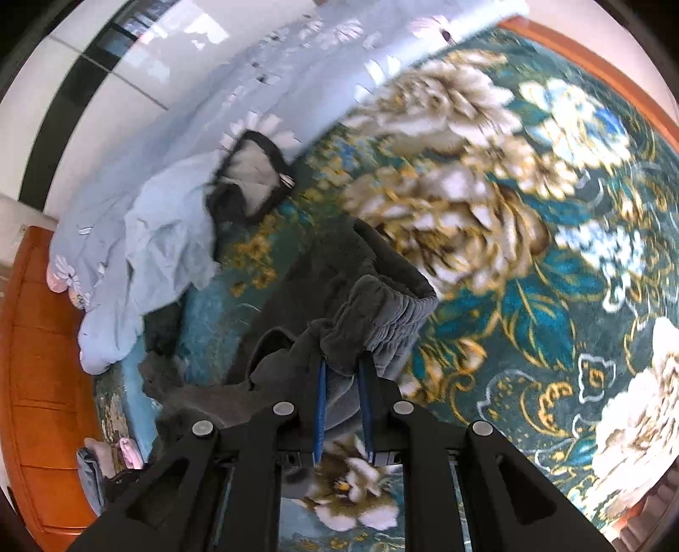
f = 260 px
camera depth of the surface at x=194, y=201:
36 centimeters
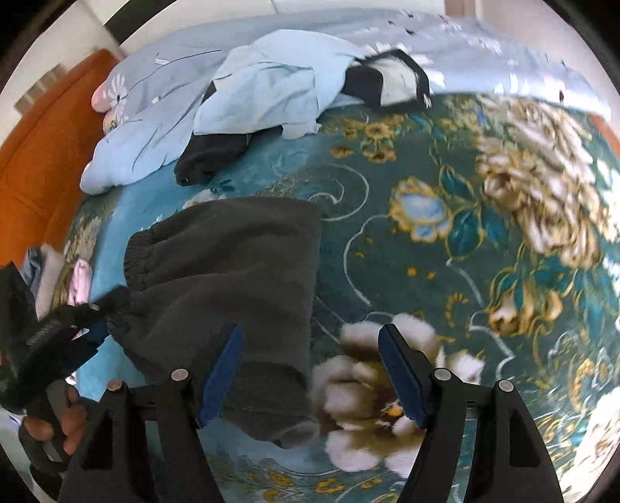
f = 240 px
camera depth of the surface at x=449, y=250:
21 centimeters
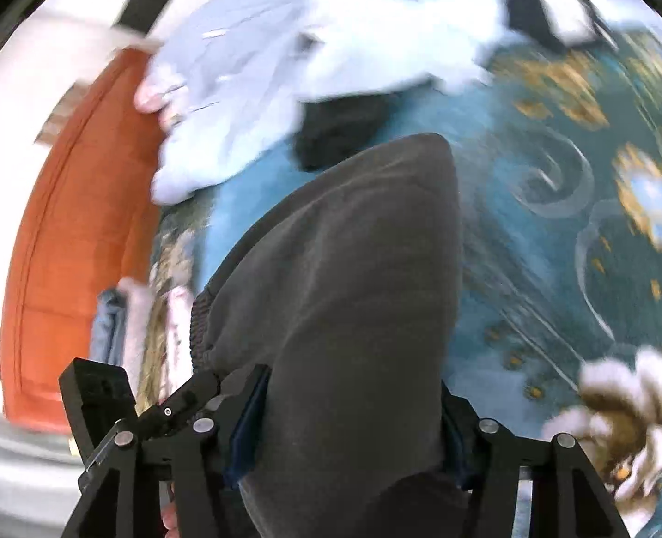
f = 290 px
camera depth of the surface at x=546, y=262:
16 centimeters
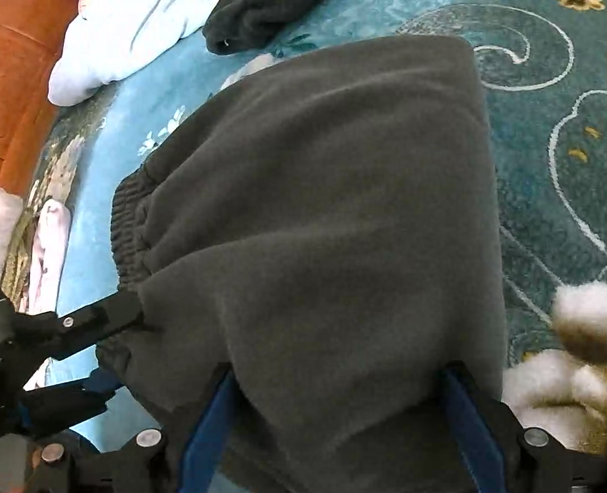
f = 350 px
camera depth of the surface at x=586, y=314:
12 centimeters
